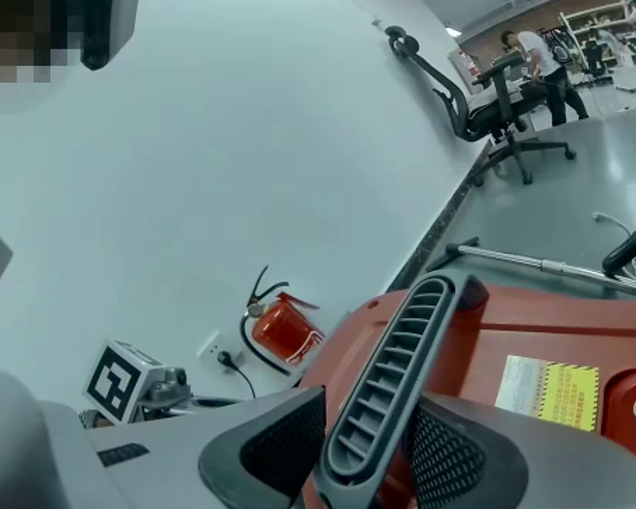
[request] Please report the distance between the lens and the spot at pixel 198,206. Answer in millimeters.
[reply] around 567 mm
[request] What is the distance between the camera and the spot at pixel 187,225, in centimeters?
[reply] around 55.0 cm
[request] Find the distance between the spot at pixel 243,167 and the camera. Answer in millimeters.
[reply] around 628 mm
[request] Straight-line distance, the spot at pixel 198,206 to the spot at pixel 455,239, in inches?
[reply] around 40.8 in
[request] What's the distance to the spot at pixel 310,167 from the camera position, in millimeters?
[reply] around 721 mm
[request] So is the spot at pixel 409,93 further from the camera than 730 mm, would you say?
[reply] yes
